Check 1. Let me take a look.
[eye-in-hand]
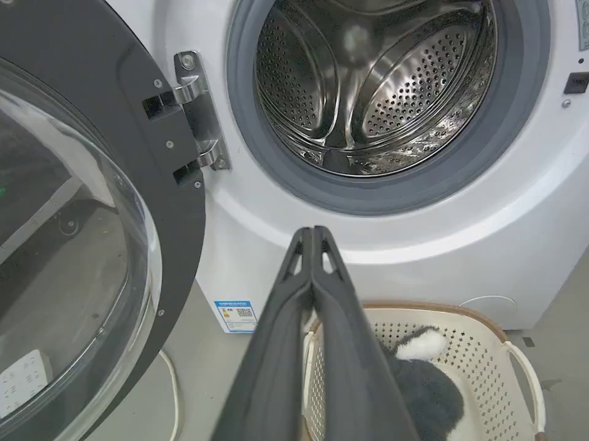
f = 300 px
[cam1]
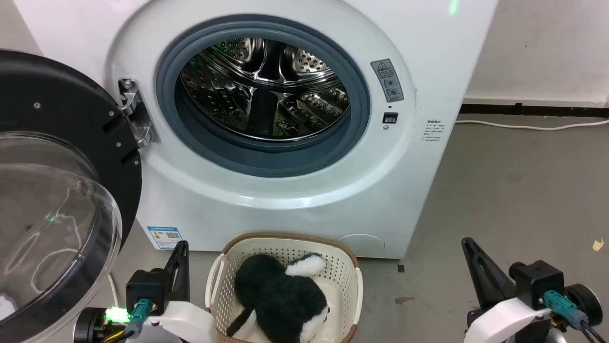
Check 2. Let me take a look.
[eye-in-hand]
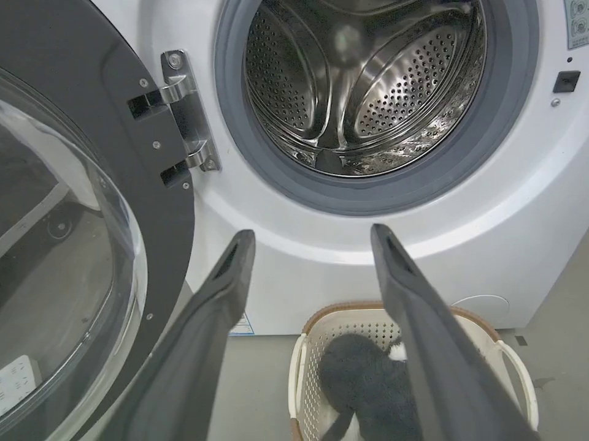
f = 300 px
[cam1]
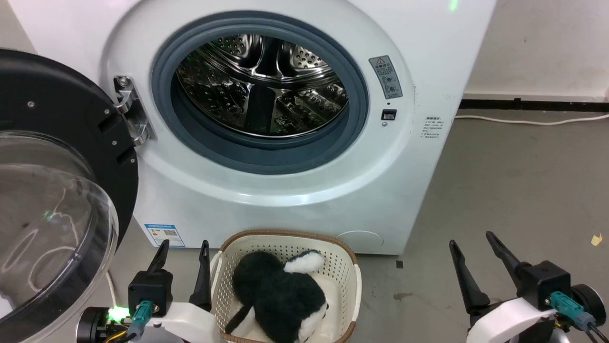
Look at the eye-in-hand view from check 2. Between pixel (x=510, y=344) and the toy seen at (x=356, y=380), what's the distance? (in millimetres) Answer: 347 mm
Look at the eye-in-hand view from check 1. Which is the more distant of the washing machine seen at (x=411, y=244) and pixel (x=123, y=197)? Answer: The washing machine seen at (x=411, y=244)
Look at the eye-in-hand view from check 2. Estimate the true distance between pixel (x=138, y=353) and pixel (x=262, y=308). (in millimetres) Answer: 238 mm
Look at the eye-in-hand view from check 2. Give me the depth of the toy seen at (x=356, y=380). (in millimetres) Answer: 450 mm
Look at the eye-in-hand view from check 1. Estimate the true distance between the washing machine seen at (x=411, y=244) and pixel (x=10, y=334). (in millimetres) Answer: 491 mm
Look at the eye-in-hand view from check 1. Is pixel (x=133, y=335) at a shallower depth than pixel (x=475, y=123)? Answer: Yes
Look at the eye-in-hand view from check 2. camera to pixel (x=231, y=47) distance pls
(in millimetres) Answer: 328 mm
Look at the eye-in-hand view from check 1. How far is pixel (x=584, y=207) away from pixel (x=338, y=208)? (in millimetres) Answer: 329 mm
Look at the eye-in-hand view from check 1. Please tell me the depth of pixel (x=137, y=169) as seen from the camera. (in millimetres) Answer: 307 mm
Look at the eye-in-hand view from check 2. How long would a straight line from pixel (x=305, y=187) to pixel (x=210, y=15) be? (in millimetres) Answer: 221 mm
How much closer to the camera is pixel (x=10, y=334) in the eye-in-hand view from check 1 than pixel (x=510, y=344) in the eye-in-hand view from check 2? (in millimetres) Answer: 260 mm
